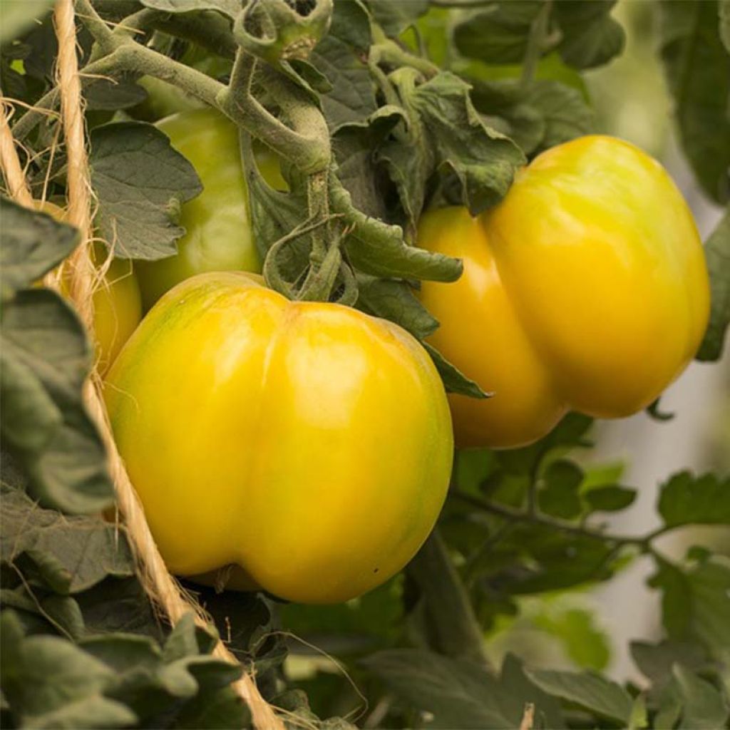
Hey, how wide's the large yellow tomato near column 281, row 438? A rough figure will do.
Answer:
83 millimeters
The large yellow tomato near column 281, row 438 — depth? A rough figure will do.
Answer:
458 millimeters
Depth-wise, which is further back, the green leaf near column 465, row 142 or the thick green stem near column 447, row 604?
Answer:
the thick green stem
